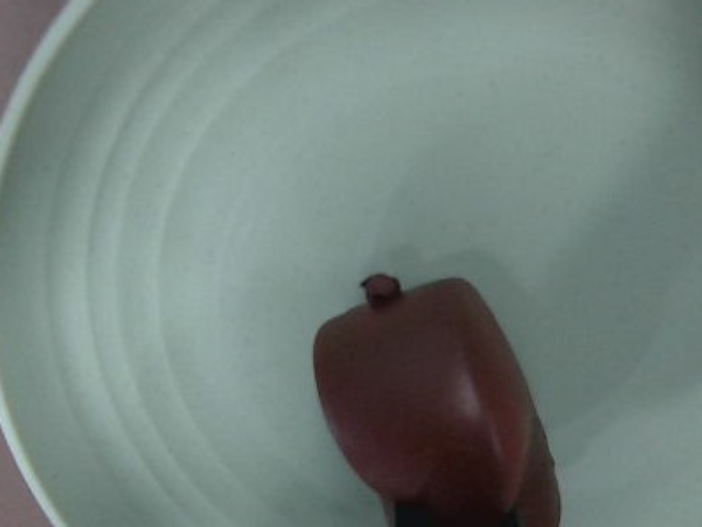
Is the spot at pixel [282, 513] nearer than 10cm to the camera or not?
No.
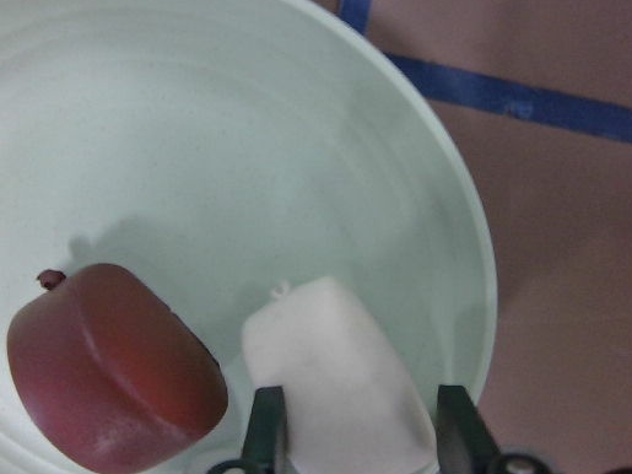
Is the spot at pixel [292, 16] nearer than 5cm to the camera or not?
No.
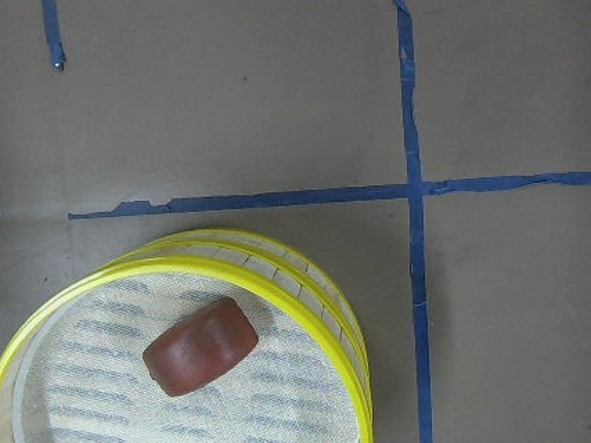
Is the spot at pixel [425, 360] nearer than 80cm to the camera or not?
Yes.
